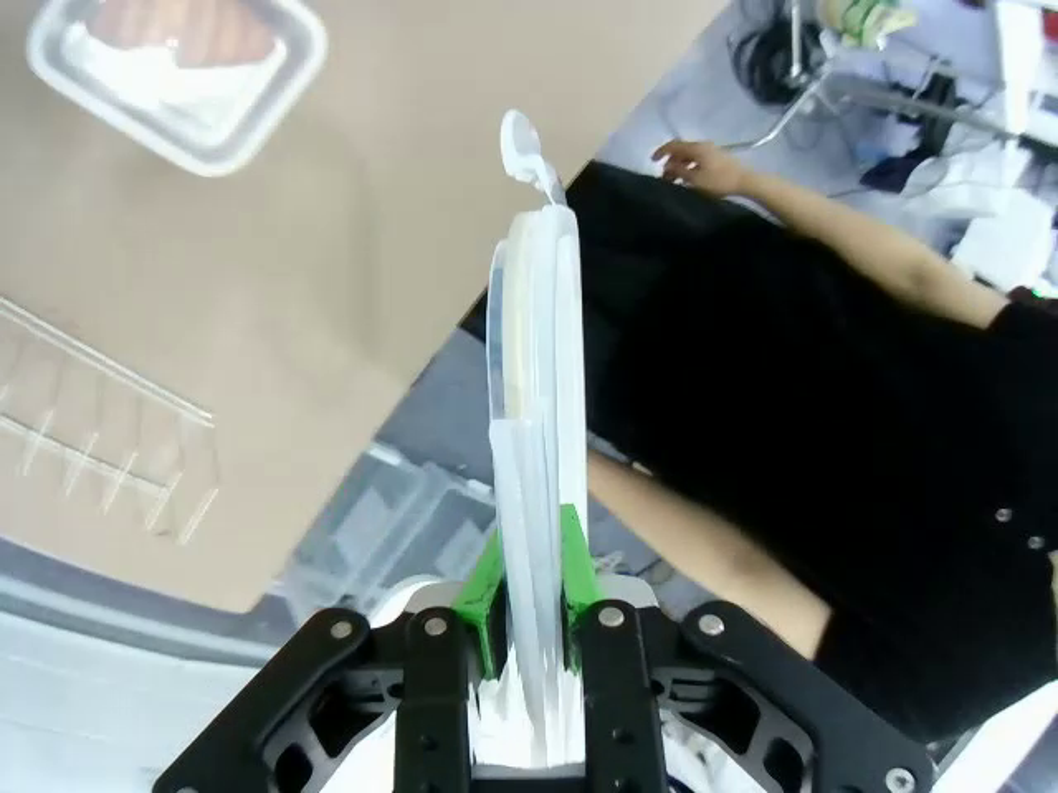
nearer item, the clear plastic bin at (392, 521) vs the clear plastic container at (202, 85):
clear plastic container
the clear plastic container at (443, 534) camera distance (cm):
202.2
